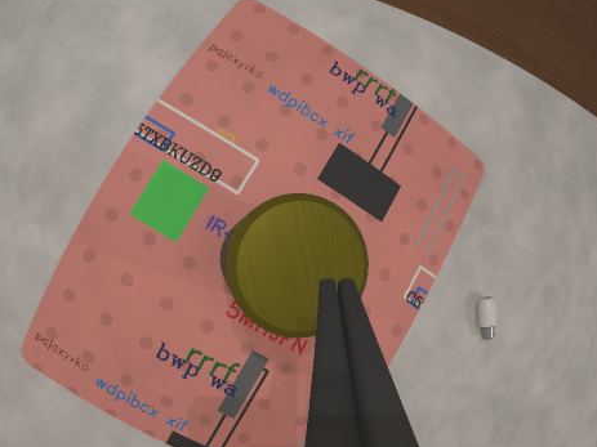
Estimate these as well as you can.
direct distance the plug at (488,317)–the spot at pixel (179,188) = 283 mm
camera depth of the plug at (488,317) = 313 mm
nearer of the can at (290,260) and the spot at pixel (464,112) = the can at (290,260)
3D dist the can at (290,260) to the spot at pixel (203,334) = 142 mm
3D distance between the spot at pixel (209,277) and the spot at pixel (464,112) = 277 mm
sensor-to-spot at pixel (362,155) distance = 310 mm
depth at the spot at pixel (169,369) = 265 mm
the spot at pixel (209,277) distance from lens = 277 mm
